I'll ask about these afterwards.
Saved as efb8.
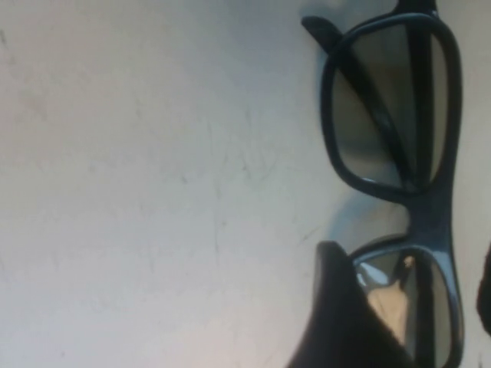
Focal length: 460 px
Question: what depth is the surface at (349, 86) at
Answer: I'd say 7.1 inches.

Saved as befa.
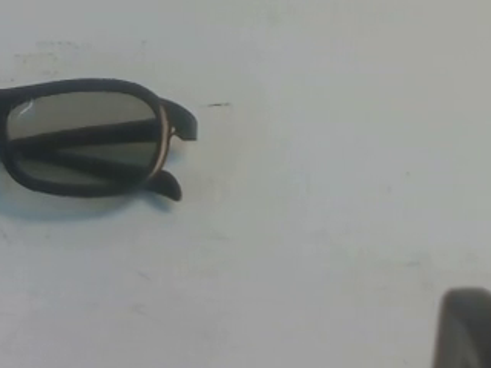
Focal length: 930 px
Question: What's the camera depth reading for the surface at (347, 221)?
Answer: Roughly 13.6 inches.

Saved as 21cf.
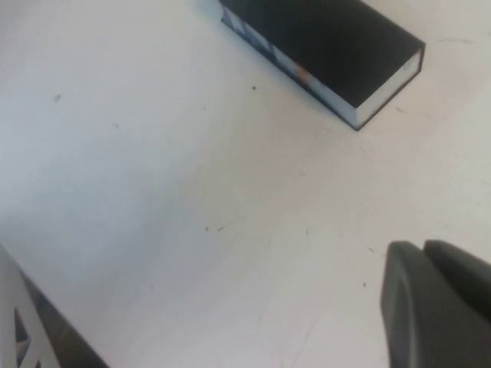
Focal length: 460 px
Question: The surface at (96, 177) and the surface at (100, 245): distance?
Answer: Close to 2.6 inches.

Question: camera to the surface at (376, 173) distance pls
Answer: The depth is 13.8 inches.

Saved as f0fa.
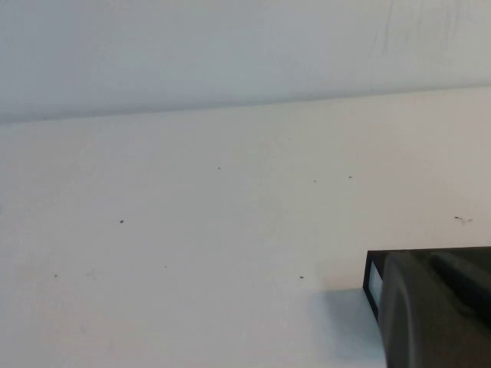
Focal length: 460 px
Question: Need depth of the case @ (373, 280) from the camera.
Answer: 14.3 inches, roughly.

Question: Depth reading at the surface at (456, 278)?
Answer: 3.8 inches, roughly.

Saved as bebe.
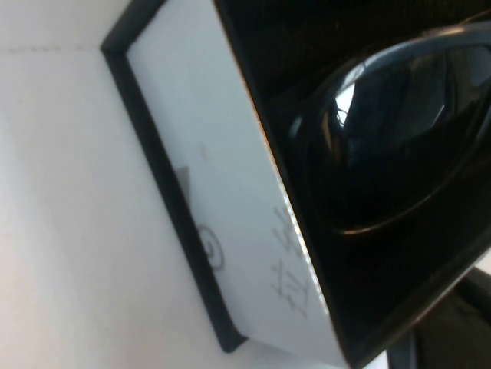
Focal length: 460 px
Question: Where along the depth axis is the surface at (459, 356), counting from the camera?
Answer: Maybe 2.5 inches.

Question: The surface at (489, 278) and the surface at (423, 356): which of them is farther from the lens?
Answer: My answer is the surface at (489, 278).

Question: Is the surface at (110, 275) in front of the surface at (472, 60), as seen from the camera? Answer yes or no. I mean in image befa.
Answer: yes

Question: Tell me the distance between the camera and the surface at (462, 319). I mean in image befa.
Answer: Looks like 4.5 inches.

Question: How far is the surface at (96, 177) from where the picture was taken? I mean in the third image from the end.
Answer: 16.5 inches or so.

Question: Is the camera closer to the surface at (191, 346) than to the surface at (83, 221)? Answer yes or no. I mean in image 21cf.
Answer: yes

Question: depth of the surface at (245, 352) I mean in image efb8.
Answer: Roughly 8.1 inches from the viewpoint.

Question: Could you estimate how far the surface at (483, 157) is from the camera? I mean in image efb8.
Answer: Around 7.4 inches.

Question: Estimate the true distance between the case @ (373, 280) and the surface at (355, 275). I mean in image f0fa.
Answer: 1.6 inches or so.

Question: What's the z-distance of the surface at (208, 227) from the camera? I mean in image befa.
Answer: Depth: 13.6 inches.

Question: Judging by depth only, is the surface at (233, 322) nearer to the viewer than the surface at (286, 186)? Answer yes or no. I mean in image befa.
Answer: yes

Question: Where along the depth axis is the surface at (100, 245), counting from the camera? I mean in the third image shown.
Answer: 15.5 inches or so.

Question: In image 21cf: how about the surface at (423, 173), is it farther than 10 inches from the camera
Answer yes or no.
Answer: yes

